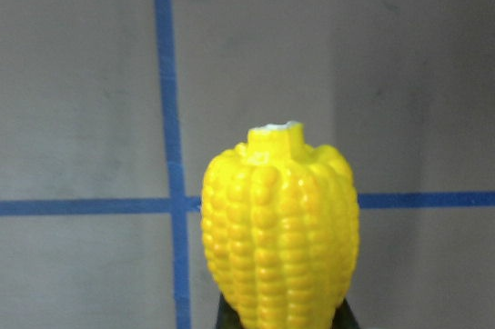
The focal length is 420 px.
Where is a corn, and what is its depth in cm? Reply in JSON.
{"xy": [280, 207], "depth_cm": 11.3}
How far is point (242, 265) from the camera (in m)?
0.12
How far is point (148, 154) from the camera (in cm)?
25.4
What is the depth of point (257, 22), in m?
0.24
